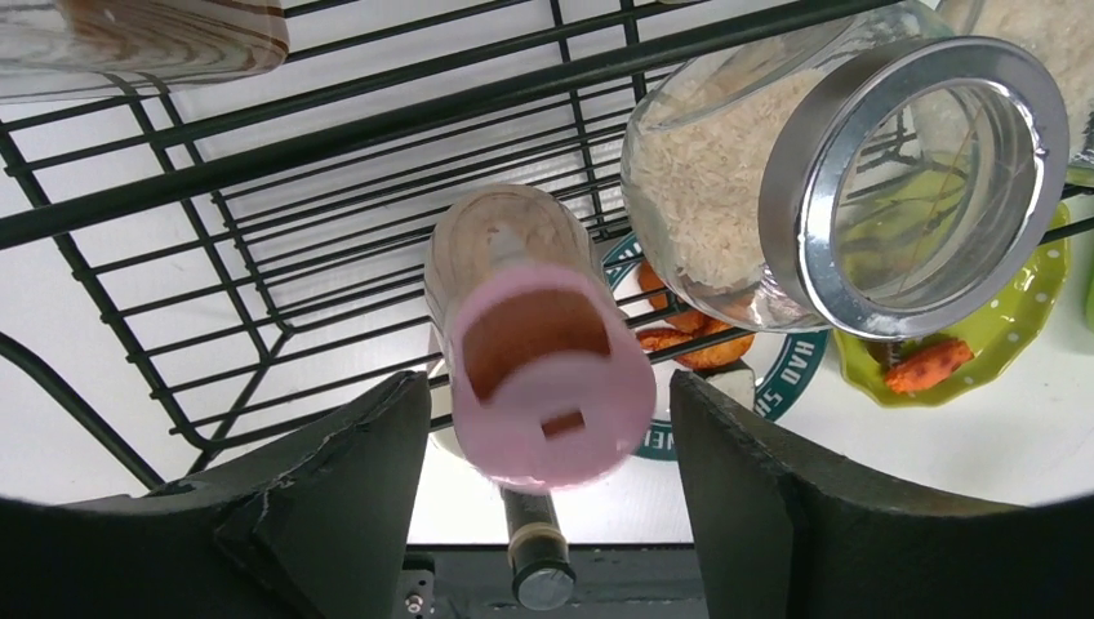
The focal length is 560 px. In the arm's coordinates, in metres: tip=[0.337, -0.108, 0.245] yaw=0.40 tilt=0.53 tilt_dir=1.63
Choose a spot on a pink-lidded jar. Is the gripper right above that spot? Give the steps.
Pink-lidded jar: pixel (548, 364)
Going straight down, the gripper lands at: (548, 384)
Gap right in the picture ≈ -0.005 m
Gap up in the picture ≈ 0.019 m
Picture right, in the arm's axes = (cos(yaw), sin(yaw)) = (cos(0.40), sin(0.40)) = (0.921, 0.389)
Picture up, in the arm's axes = (-sin(yaw), cos(yaw)) = (-0.389, 0.921)
Move = gap right · picture right + gap up · picture up = -0.005 · (0.921, 0.389) + 0.019 · (-0.389, 0.921) = (-0.012, 0.016) m
New position = tip + move = (0.337, -0.108) + (-0.012, 0.016) = (0.325, -0.092) m
Distance to move = √((-0.012)² + 0.016²) = 0.02000 m
Lined up (within 0.02 m)? 0.02000 ≥ 0.02, so no
